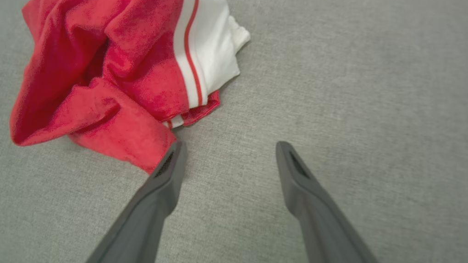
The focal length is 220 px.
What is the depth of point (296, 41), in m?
0.21
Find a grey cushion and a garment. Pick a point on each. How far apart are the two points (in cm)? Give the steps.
Grey cushion: pixel (379, 80), depth ≈ 18.8 cm
Garment: pixel (139, 37), depth ≈ 14.1 cm
Difference in the image plane ≈ 18.7 cm
Depth difference = 18.8 - 14.1 = 4.7 cm
Straight-line distance = sqrt(difference in the image plane^2 + depth difference^2) = sqrt(18.7^2 + 4.7^2) = 19.3 cm
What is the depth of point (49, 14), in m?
0.14
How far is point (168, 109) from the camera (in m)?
0.17
